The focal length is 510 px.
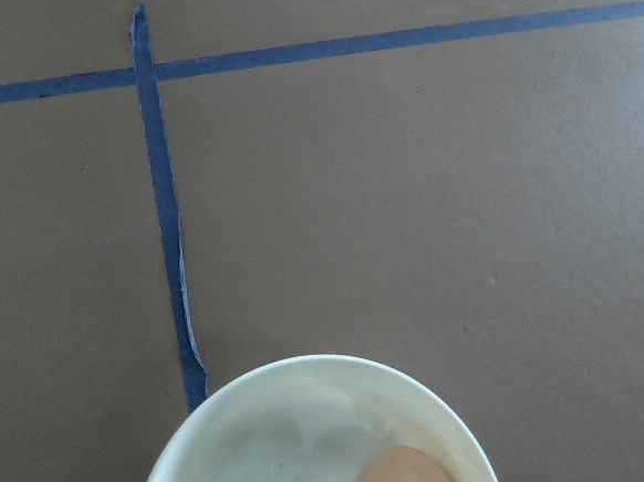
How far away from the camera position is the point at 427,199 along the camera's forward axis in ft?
0.830

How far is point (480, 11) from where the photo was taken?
28.8 cm

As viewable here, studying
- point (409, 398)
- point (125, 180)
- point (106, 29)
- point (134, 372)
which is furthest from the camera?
point (106, 29)

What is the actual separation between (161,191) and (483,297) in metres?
0.159

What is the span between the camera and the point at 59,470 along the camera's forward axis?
204mm

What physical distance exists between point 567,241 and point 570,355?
5.5 centimetres

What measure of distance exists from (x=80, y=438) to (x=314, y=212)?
13.8 cm

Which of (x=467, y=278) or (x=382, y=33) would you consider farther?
(x=382, y=33)

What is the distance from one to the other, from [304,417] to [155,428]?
63 mm

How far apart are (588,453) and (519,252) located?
94mm

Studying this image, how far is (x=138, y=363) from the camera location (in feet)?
0.714

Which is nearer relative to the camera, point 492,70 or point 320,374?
point 320,374

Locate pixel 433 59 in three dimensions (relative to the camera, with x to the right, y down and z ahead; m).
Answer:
(0.060, -0.098, 0.276)

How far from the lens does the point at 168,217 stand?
0.776ft

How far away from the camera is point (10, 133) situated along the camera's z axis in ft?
0.782

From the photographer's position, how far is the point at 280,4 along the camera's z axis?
0.275 metres

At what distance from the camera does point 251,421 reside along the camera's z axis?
0.196 meters

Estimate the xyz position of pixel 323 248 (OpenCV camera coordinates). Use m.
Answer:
(0.001, 0.003, 0.241)

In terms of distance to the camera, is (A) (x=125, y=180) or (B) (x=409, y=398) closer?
(B) (x=409, y=398)

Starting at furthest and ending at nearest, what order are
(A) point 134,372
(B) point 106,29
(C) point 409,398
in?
(B) point 106,29, (A) point 134,372, (C) point 409,398

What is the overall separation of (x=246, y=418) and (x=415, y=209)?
0.408 ft

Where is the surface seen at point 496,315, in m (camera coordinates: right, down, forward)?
(0.081, 0.035, 0.241)

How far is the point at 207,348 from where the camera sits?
22.2 centimetres
